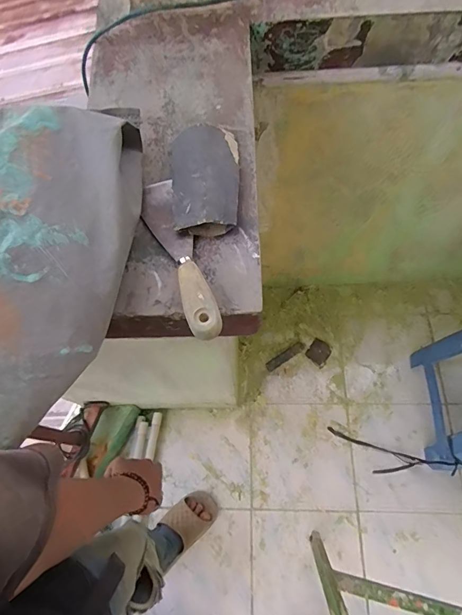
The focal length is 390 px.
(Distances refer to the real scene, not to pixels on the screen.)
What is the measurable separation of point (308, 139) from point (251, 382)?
748 mm

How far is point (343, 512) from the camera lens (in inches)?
43.56

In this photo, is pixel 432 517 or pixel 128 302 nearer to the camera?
pixel 128 302

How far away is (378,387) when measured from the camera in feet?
4.011

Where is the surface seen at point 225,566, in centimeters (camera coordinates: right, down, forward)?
(-1.4, 69.8, 105.5)

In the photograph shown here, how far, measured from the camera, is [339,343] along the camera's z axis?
4.192 ft

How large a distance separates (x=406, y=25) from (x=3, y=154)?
0.577 metres

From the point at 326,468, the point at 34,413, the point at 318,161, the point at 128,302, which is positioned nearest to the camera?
the point at 34,413

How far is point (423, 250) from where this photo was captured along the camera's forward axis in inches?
46.36

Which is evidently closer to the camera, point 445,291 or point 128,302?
point 128,302

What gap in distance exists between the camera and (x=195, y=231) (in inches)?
16.33

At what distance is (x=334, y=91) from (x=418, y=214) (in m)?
0.474

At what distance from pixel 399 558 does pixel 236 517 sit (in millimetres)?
446

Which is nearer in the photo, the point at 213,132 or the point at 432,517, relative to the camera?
the point at 213,132

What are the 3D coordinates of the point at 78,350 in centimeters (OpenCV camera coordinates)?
(-13.0, 3.7, 33.2)

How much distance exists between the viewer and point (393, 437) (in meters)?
1.156

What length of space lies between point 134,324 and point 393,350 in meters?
1.059

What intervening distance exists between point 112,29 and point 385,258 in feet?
3.120

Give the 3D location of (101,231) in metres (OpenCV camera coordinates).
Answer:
(-0.123, -0.073, 0.370)

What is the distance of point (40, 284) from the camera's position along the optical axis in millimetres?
330

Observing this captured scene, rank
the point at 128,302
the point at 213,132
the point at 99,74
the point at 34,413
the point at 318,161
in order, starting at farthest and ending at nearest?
the point at 318,161
the point at 99,74
the point at 213,132
the point at 128,302
the point at 34,413

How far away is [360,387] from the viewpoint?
4.041ft

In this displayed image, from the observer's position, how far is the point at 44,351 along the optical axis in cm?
31.5
